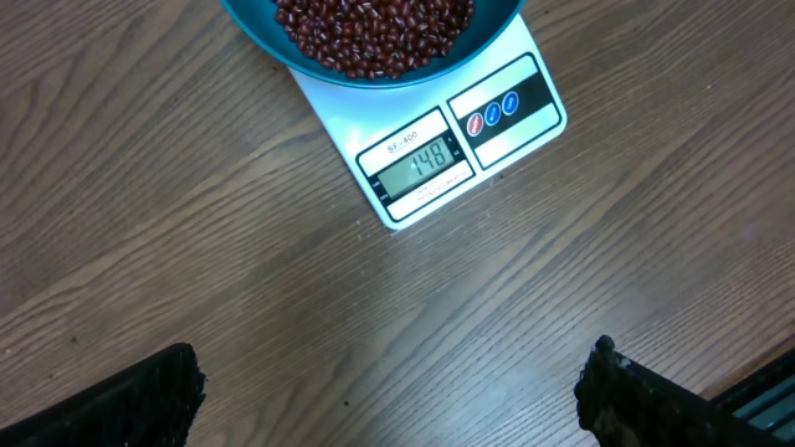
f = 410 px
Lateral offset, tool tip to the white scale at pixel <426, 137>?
1.9 centimeters to the right.
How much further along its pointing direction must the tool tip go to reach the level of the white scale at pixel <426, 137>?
Approx. 20.7 centimeters.
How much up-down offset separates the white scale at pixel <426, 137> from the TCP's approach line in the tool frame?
0.3 centimeters up.
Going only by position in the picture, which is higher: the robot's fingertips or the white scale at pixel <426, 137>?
The white scale at pixel <426, 137>.
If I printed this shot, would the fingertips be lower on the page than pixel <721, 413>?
No.
